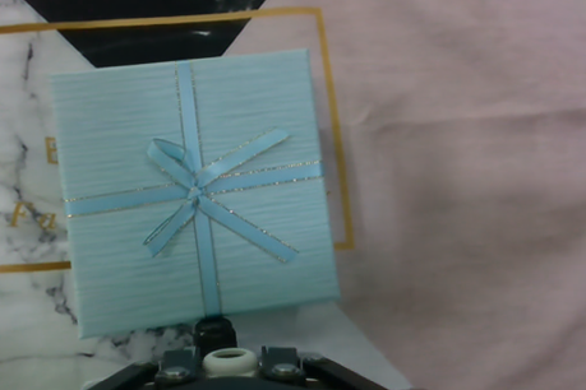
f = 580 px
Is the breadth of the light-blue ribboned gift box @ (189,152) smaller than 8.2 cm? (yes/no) No.
